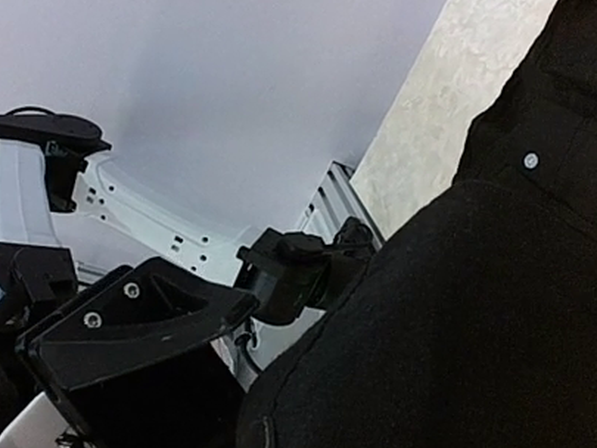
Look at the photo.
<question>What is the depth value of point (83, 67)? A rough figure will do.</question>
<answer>54 centimeters.</answer>
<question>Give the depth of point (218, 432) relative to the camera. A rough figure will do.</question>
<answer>20 centimeters.</answer>
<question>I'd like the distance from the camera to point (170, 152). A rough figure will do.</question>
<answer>64 centimeters.</answer>
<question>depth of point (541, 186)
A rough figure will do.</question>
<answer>35 centimeters.</answer>
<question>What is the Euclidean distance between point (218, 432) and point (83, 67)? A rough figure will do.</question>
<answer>49 centimeters.</answer>
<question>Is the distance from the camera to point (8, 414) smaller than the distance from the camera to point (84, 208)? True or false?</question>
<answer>True.</answer>
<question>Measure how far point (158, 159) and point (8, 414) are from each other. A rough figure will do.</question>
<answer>48 centimeters.</answer>
